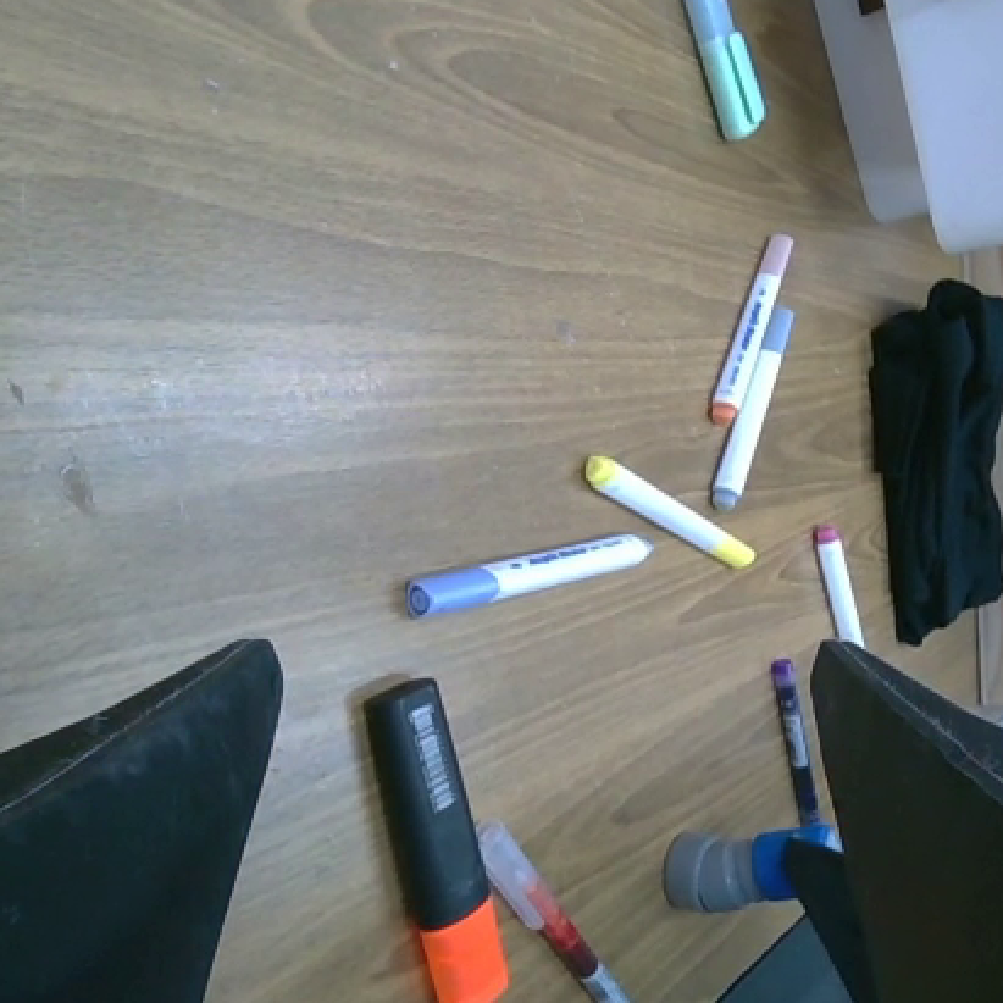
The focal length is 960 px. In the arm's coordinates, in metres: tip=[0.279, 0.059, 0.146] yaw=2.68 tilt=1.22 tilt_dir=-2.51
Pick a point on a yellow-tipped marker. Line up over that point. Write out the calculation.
Yellow-tipped marker: at (611, 479)
Where the gripper would land: (130, 662)
Error right in the picture ≈ 0.180 m
Error up in the picture ≈ 0.069 m
Picture right, in the arm's axes = (cos(yaw), sin(yaw)) = (cos(2.68), sin(2.68)) = (-0.895, 0.445)
Picture up, in the arm's axes = (-sin(yaw), cos(yaw)) = (-0.445, -0.895)
Move = error right * picture right + error up * picture up = 0.180 * (-0.895, 0.445) + 0.069 * (-0.445, -0.895) = (-0.192, 0.018) m
Target = tip + move = (0.279, 0.059) + (-0.192, 0.018) = (0.087, 0.077) m
Distance to move = sqrt((-0.192)^2 + 0.018^2) = 0.193 m
Lined up before the move (within 0.02 m)? 0.193 >= 0.02, so no
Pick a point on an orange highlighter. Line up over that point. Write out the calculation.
Orange highlighter: at (442, 874)
Where the gripper would land: (130, 662)
Error right in the picture ≈ 0.093 m
Error up in the picture ≈ -0.065 m
Picture right, in the arm's axes = (cos(yaw), sin(yaw)) = (cos(2.68), sin(2.68)) = (-0.895, 0.445)
Picture up, in the arm's axes = (-sin(yaw), cos(yaw)) = (-0.445, -0.895)
Move = error right * picture right + error up * picture up = 0.093 * (-0.895, 0.445) + (-0.065) * (-0.445, -0.895) = (-0.054, 0.100) m
Target = tip + move = (0.279, 0.059) + (-0.054, 0.100) = (0.225, 0.159) m
Distance to move = sqrt((-0.054)^2 + 0.100^2) = 0.114 m
Lined up before the move (within 0.02 m)? 0.114 >= 0.02, so no
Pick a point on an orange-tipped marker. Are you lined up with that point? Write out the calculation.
Orange-tipped marker: at (779, 247)
Where the gripper would land: (130, 662)
Error right in the picture ≈ 0.321 m
Error up in the picture ≈ 0.210 m
Picture right, in the arm's axes = (cos(yaw), sin(yaw)) = (cos(2.68), sin(2.68)) = (-0.895, 0.445)
Picture up, in the arm's axes = (-sin(yaw), cos(yaw)) = (-0.445, -0.895)
Move = error right * picture right + error up * picture up = 0.321 * (-0.895, 0.445) + 0.210 * (-0.445, -0.895) = (-0.381, -0.045) m
Target = tip + move = (0.279, 0.059) + (-0.381, -0.045) = (-0.102, 0.014) m
Distance to move = sqrt((-0.381)^2 + (-0.045)^2) = 0.384 m
Lined up (within 0.02 m)? 0.384 >= 0.02, so no
